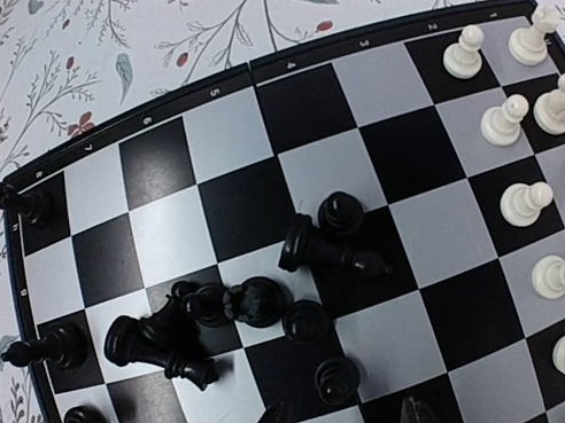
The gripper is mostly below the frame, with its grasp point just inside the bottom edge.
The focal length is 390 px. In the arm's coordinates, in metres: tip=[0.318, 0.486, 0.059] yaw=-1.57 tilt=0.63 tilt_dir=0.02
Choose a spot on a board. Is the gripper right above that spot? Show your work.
Board: at (419, 154)
Where the gripper would land: (346, 394)
Offset right in the picture ≈ 0.028 m
Offset up in the picture ≈ 0.083 m
Picture right, in the arm's axes = (cos(yaw), sin(yaw)) = (cos(-1.57), sin(-1.57)) = (0.001, -1.000)
Picture up, in the arm's axes = (-sin(yaw), cos(yaw)) = (1.000, 0.001)
Move = offset right × picture right + offset up × picture up = 0.028 × (0.001, -1.000) + 0.083 × (1.000, 0.001) = (0.083, -0.028) m
New position = tip + move = (0.318, 0.486) + (0.083, -0.028) = (0.401, 0.458) m
Length of the move = √(0.083² + (-0.028)²) = 0.088 m
Lined up (within 0.02 m)? 0.088 ≥ 0.02, so no
